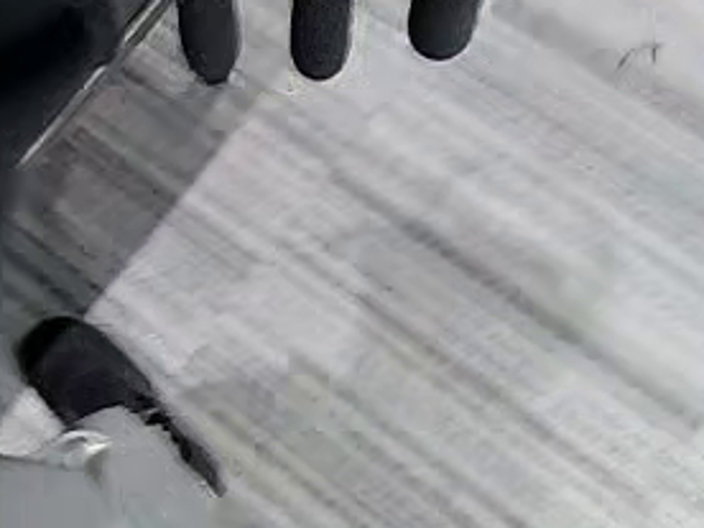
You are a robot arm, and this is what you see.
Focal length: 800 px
estimated depth of the point at [445, 460] = 23 inches
the point at [689, 266] distance from lens = 25 inches
closest between the point at [547, 118] and the point at [65, 98] = The point at [65, 98]
the point at [14, 383] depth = 22 inches
